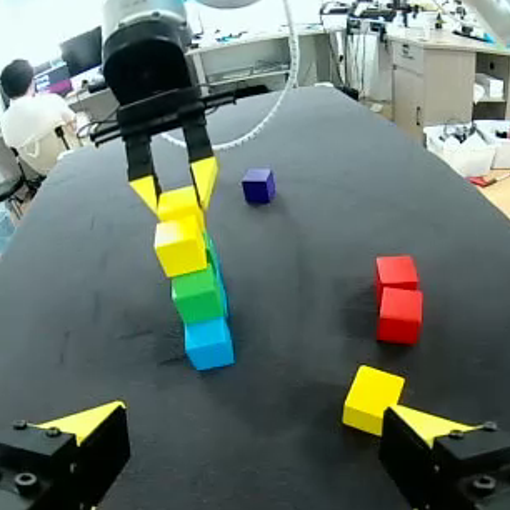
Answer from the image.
(1) In camera-relative terms, what left/right, up/down and forward/back movement carries the small red cube located at [400, 305] to the position of the yellow cube located at [375, 390]?
A) left 33 millimetres, up 49 millimetres, back 42 millimetres B) left 33 millimetres, down 49 millimetres, back 42 millimetres C) right 33 millimetres, down 49 millimetres, back 42 millimetres D) right 33 millimetres, up 49 millimetres, back 42 millimetres
Solution: B
(2) Using the yellow cube located at [375, 390] as the baseline, is the purple cube located at [260, 189] closer to the camera or farther from it?
A) closer B) farther
Solution: B
(3) width of the green cube located at [194, 290] more than 21 millimetres?
A) Yes B) No
Solution: A
